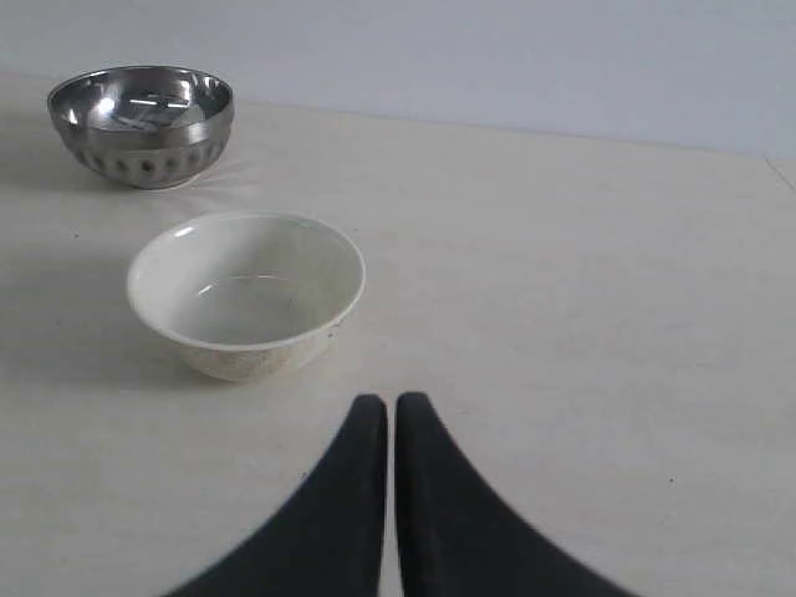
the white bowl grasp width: 11.9 cm
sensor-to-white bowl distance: 40.0 cm
